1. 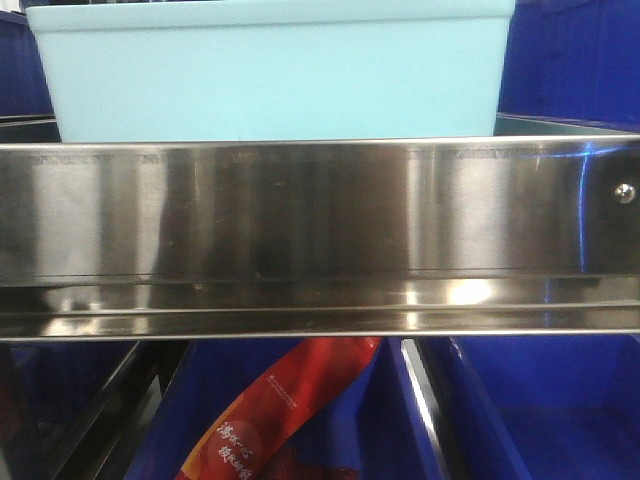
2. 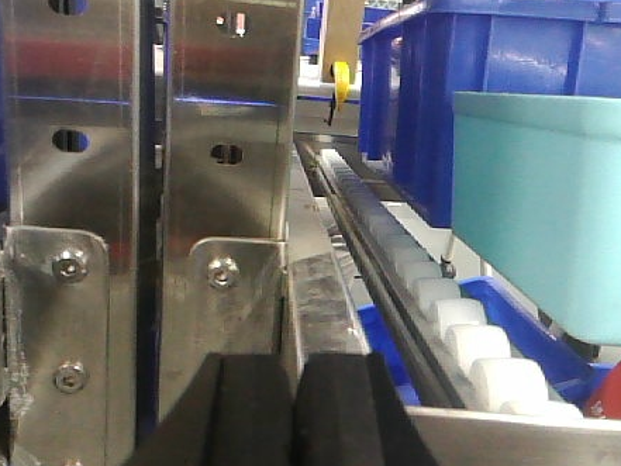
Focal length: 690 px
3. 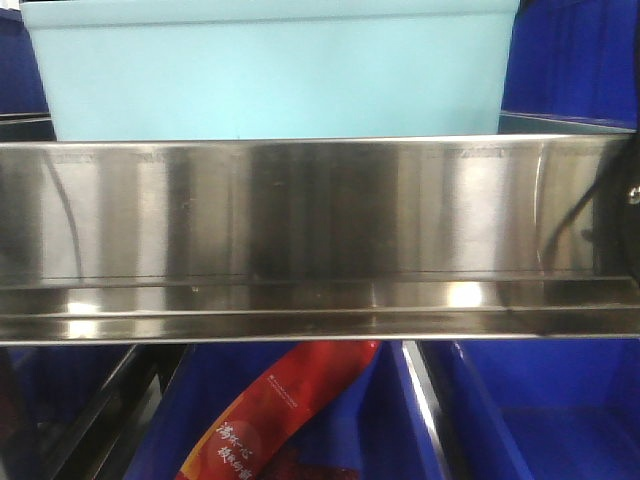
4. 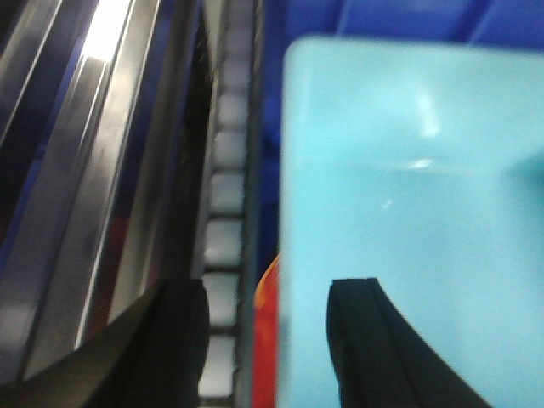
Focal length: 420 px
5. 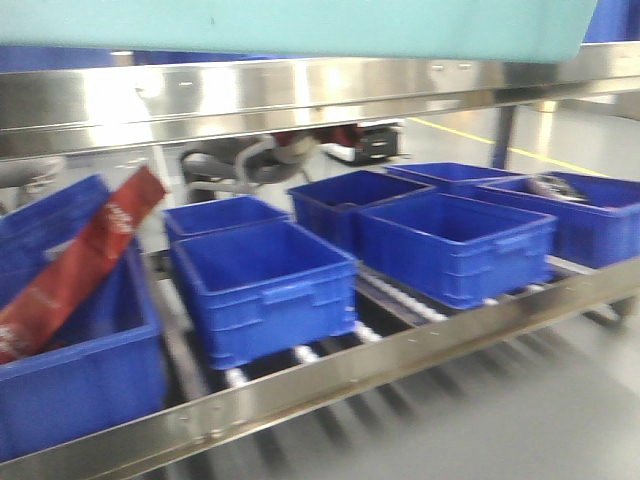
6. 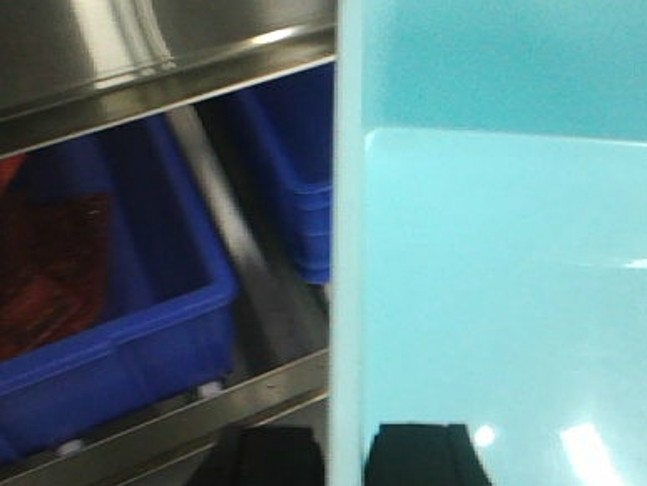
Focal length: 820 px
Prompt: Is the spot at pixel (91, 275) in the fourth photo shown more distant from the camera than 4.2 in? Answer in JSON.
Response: {"estimate": true}

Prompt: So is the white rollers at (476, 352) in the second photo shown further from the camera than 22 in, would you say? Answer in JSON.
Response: {"estimate": false}

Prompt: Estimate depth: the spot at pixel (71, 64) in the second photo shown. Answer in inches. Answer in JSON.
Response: {"estimate_in": 9.6}

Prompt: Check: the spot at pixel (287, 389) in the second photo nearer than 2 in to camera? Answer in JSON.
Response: {"estimate": false}

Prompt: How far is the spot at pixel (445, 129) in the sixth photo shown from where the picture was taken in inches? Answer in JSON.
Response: {"estimate_in": 9.6}

